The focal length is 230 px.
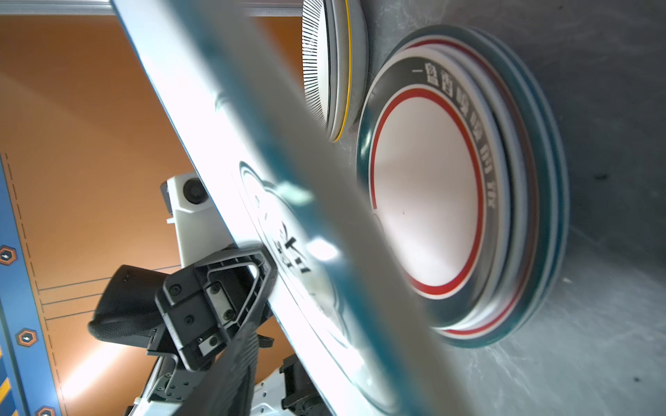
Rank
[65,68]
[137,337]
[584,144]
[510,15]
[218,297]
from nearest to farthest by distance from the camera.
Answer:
1. [584,144]
2. [510,15]
3. [218,297]
4. [137,337]
5. [65,68]

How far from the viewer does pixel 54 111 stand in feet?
1.827

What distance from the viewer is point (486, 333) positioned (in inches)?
4.86

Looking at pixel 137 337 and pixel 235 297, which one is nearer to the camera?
pixel 235 297

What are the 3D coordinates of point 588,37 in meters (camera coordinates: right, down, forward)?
(0.105, -0.062, 0.093)

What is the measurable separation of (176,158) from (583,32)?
28.50 inches

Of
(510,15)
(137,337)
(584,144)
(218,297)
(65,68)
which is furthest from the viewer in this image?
(65,68)

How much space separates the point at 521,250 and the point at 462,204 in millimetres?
37

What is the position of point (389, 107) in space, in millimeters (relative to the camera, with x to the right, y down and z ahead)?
(53, -75, 194)

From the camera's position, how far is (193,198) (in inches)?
8.02

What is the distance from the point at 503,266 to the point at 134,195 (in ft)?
2.501

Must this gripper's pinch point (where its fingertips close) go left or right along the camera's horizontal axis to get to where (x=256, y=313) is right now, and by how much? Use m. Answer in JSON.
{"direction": "left", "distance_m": 0.048}

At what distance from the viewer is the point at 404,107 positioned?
17.6cm

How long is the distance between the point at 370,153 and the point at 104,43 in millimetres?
735

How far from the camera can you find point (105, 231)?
59.8cm

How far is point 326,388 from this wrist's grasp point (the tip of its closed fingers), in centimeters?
7.5

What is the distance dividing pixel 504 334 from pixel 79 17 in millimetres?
926

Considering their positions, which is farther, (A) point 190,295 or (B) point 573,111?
(A) point 190,295

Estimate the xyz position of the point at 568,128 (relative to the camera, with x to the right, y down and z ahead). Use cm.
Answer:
(10.7, -3.1, 10.3)

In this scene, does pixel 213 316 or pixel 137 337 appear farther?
pixel 137 337

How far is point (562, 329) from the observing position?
115 mm

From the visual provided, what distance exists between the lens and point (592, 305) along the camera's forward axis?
10.2cm

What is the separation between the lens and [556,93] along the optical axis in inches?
4.17

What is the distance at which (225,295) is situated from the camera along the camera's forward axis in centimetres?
17.8

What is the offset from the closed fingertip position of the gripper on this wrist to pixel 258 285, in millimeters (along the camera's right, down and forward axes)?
(-45, 0, 61)

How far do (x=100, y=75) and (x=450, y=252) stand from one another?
821 mm

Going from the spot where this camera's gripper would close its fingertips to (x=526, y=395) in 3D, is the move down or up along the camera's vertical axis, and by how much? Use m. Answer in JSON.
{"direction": "down", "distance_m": 0.055}
